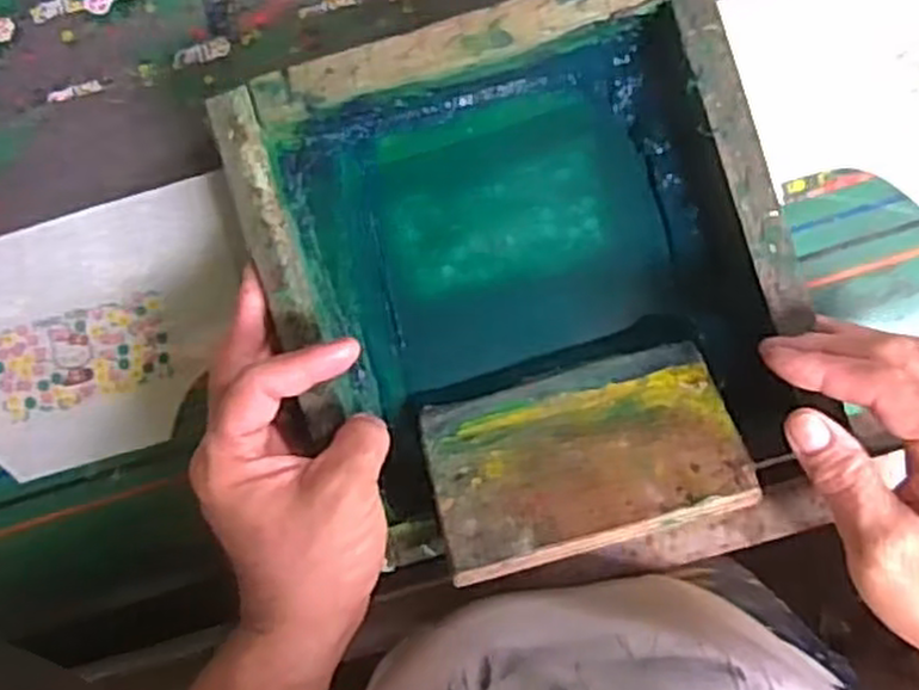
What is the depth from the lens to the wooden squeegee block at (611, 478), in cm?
41.9
